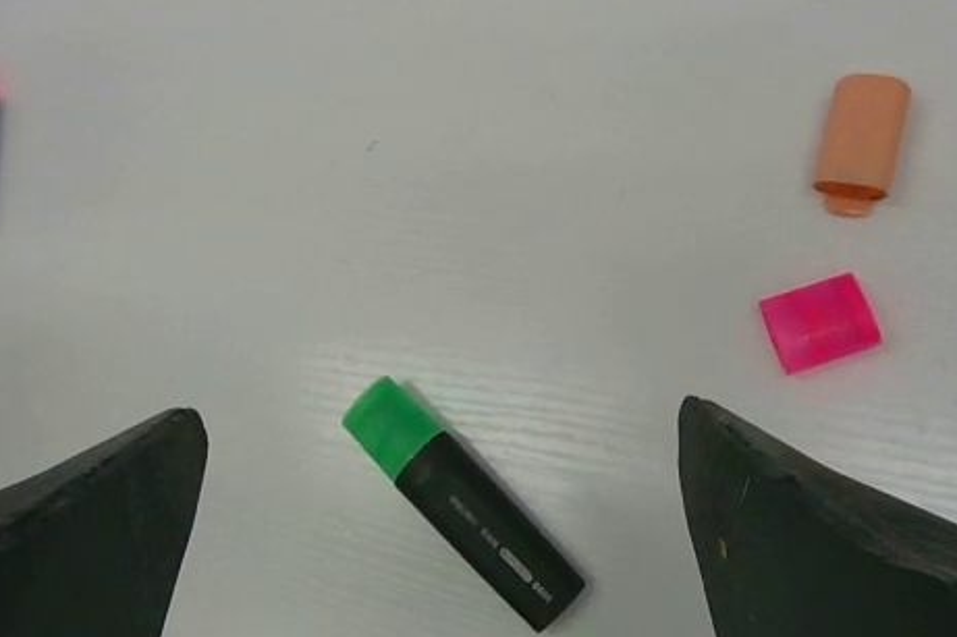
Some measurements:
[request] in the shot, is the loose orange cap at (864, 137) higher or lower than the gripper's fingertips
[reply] The loose orange cap at (864, 137) is higher in the shot.
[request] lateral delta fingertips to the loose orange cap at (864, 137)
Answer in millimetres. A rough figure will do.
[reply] Should be 132 millimetres right.
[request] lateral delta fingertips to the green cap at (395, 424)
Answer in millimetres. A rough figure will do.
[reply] Should be 20 millimetres left.
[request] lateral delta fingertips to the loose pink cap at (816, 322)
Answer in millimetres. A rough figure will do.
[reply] Should be 116 millimetres right.
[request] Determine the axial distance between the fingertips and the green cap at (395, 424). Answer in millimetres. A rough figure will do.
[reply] 80 millimetres more.
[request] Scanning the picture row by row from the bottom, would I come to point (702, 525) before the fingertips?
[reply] Yes.
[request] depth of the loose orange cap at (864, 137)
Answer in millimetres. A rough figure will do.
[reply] About 259 millimetres from the camera.
